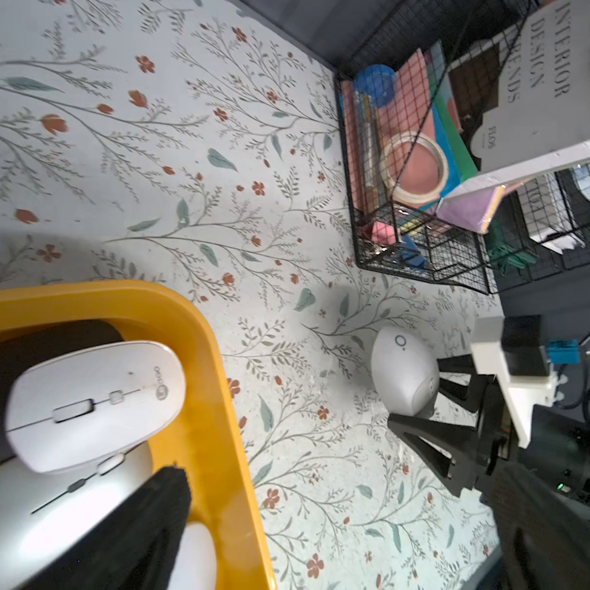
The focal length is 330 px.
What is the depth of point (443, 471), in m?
0.285
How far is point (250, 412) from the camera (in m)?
0.292
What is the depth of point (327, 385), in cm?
35.7
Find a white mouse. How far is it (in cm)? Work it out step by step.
Pixel: (98, 398)
Endpoints: (79, 351), (110, 456)
Span in pixels = sqrt((110 - 79)**2 + (456 - 351)**2) = 109 px
Actual span ~ 5.7 cm
Depth = focal length * actual span / span in pixels = 330 * 5.7 / 109 = 17.3 cm
